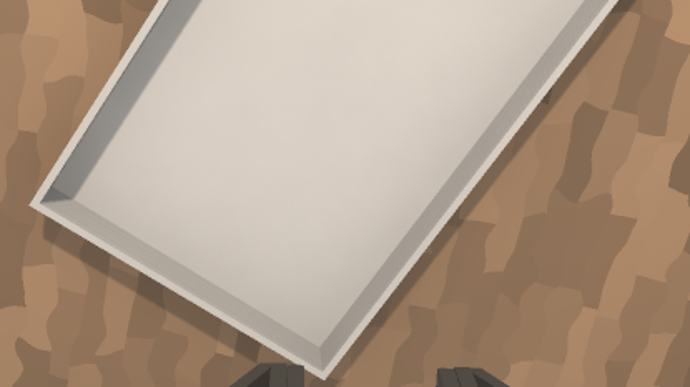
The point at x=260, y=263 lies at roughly 38.3 centimeters from the camera.
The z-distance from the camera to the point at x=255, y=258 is 38.2 centimeters.
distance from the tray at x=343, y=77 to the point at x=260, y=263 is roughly 9.3 centimeters
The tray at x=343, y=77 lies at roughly 35.8 centimeters from the camera.
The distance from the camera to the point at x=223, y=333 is 39.5 centimeters.
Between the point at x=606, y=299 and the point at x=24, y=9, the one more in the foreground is the point at x=24, y=9.
